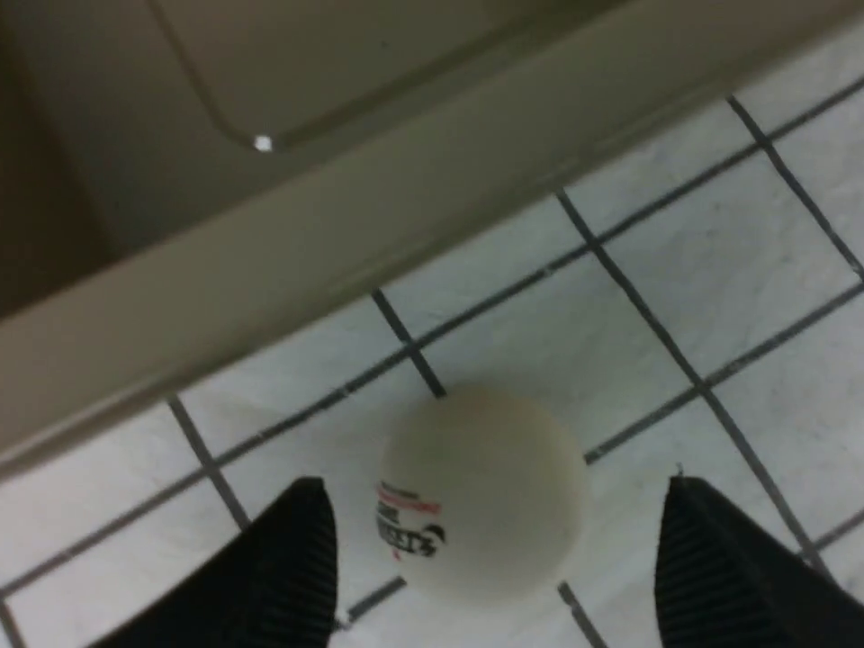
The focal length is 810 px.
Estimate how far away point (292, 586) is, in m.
0.09
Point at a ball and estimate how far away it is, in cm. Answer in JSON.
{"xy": [484, 496], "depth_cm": 13.8}
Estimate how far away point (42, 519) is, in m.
0.16
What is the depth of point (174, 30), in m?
0.19
